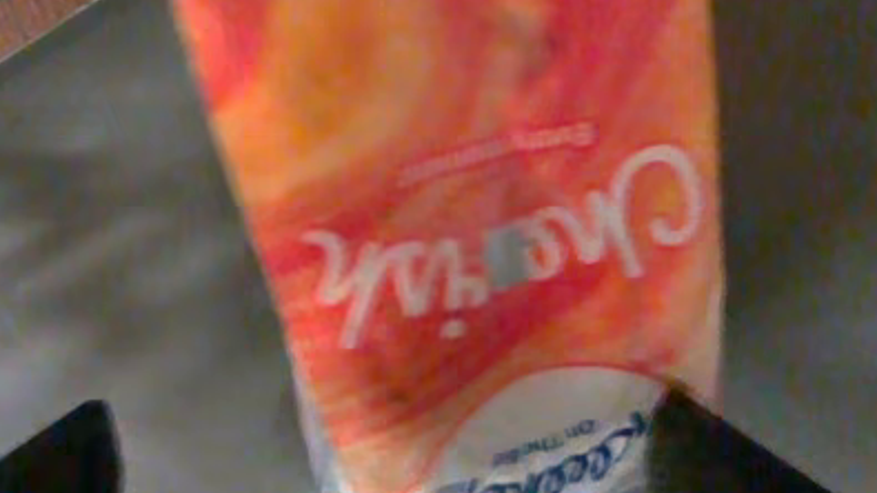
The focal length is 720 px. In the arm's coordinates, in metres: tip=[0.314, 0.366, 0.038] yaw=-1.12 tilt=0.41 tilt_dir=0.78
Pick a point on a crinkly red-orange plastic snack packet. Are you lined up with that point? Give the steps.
Crinkly red-orange plastic snack packet: pixel (454, 54)
Spot straight below the gripper: (381, 436)
Offset right in the picture: about 0.011 m
Offset up in the picture: about 0.047 m
Picture right, in the arm's axes = (cos(yaw), sin(yaw)) = (cos(-1.12), sin(-1.12)) = (0.436, -0.900)
Picture up, in the arm's axes = (-sin(yaw), cos(yaw)) = (0.900, 0.436)
Move = offset right * picture right + offset up * picture up = 0.011 * (0.436, -0.900) + 0.047 * (0.900, 0.436) = (0.047, 0.011) m
Target = tip + move = (0.314, 0.366) + (0.047, 0.011) = (0.361, 0.377) m
Length of the move = sqrt(0.047^2 + 0.011^2) = 0.048 m
Lined up (within 0.02 m)? 0.048 >= 0.02, so no
